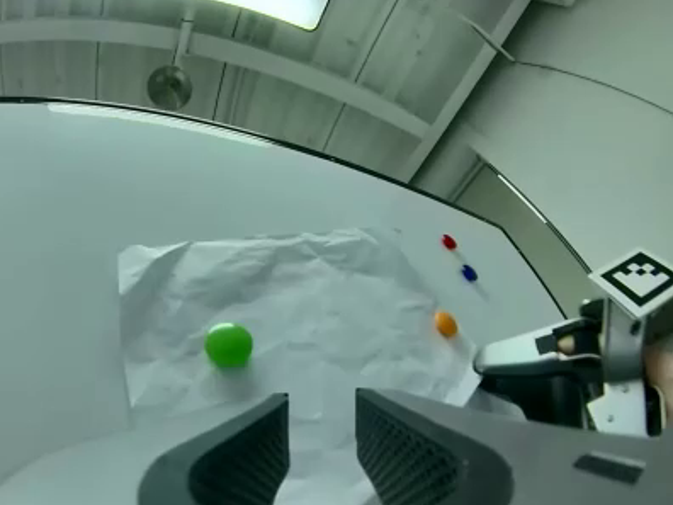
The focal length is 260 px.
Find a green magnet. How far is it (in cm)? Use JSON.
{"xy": [230, 342], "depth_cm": 14.1}
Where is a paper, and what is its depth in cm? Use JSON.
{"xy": [291, 313], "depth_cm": 19.5}
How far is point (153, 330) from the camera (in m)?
0.14
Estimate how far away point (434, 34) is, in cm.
117.0
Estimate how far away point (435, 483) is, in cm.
5.2
